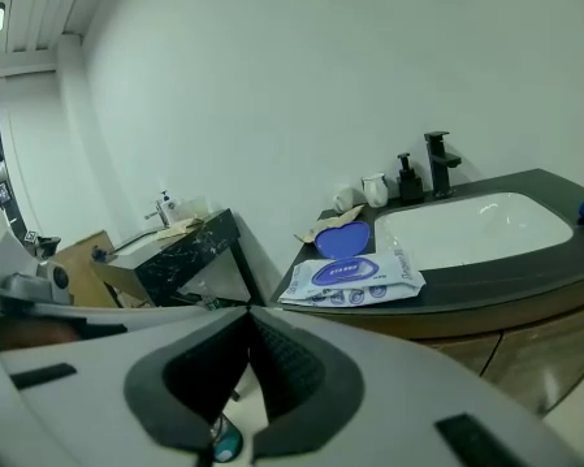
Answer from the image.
Q: what depth is the pack located at column 353, row 276 at
A: 12.1 inches.
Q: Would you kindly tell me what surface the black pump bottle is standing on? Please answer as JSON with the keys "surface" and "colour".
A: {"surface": "countertop", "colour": "black"}
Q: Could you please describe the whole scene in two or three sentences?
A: A dark countertop with a white inset basin and a black tap stands against a plain pale wall, with a white and blue plastic pack, a blue heart-shaped item, a black pump bottle and small white vessels on it. Further to the left is a second, dark marbled vanity with its own tap and some items on top. The gripper's dark fingers and pale body fill the lower part of the view.
Q: quick check: the spot at column 346, row 65 or the spot at column 181, row 174 closer to cam?
A: The spot at column 346, row 65.
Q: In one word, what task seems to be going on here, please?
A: Tidying
